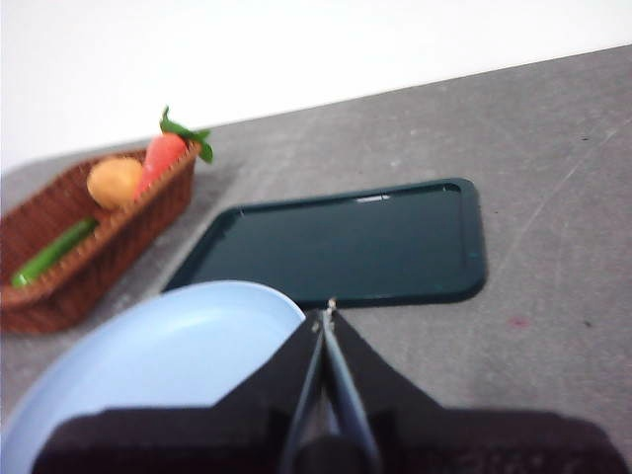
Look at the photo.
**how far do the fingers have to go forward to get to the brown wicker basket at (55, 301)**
approximately 208 millimetres

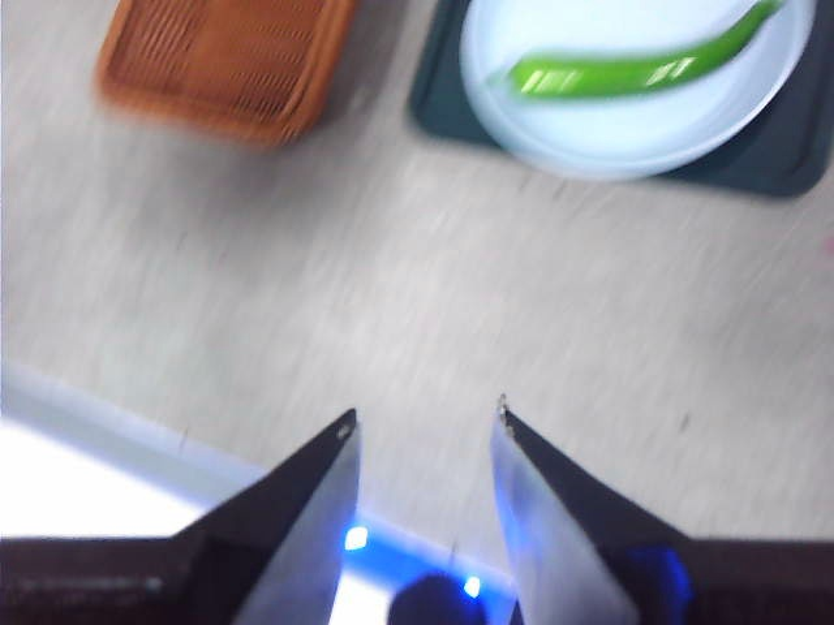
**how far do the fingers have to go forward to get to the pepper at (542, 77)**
approximately 294 millimetres

